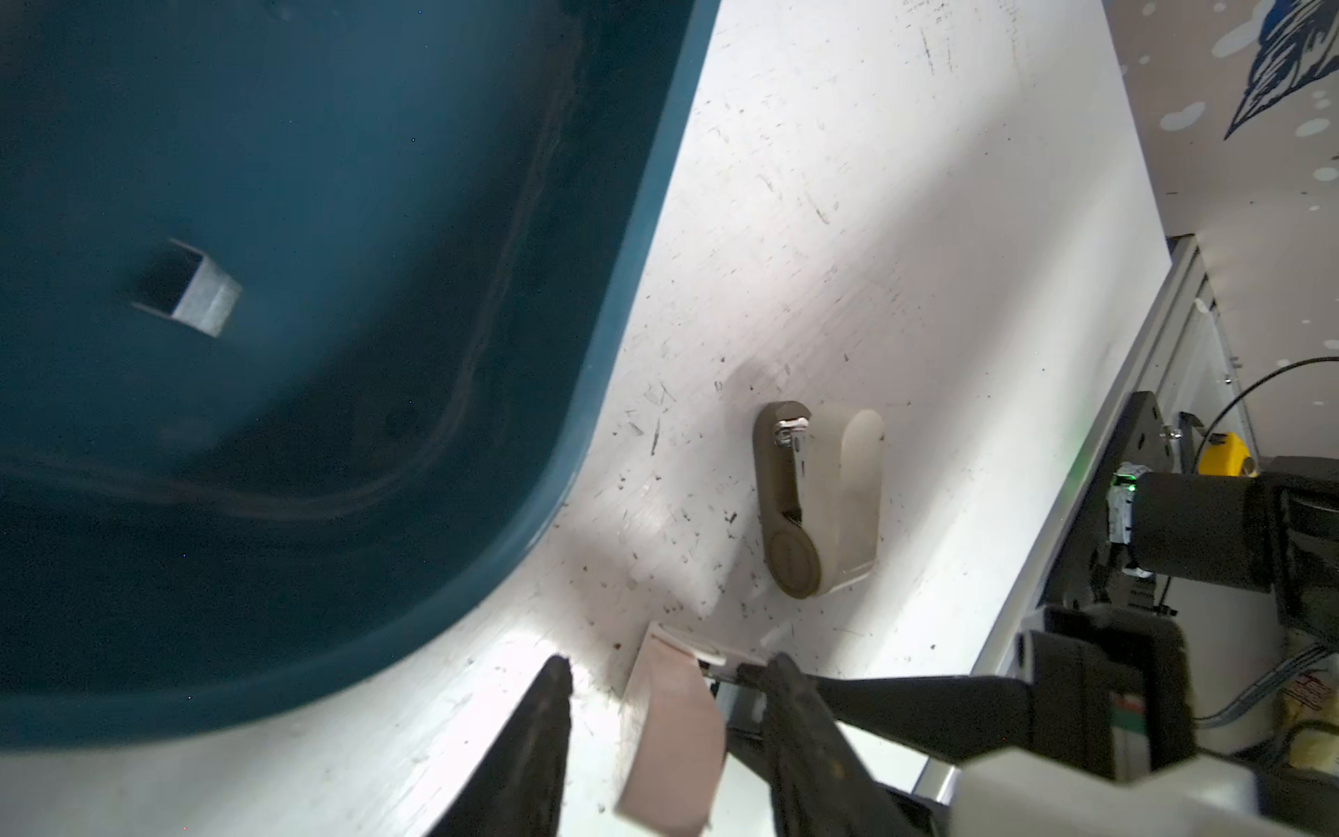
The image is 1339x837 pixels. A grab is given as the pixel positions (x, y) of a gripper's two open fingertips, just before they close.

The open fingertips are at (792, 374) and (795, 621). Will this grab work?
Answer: Yes

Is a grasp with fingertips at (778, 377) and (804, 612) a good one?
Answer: Yes

